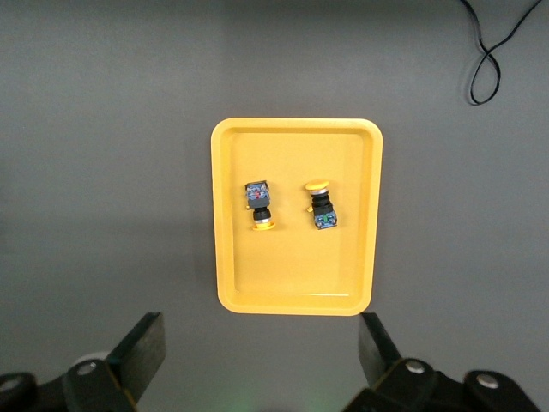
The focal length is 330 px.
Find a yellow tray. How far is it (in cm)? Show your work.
Pixel: (292, 265)
Edge pixels: (295, 314), (297, 119)
Size in the image = sqrt((297 - 295)**2 + (314 - 119)**2) = 195 px
Physical size ~ 33.3 cm
Distance from the camera = focal length * physical size / size in the image = 330 * 33.3 / 195 = 56.4 cm
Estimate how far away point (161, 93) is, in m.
0.531
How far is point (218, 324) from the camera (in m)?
0.624
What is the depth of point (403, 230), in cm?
56.4
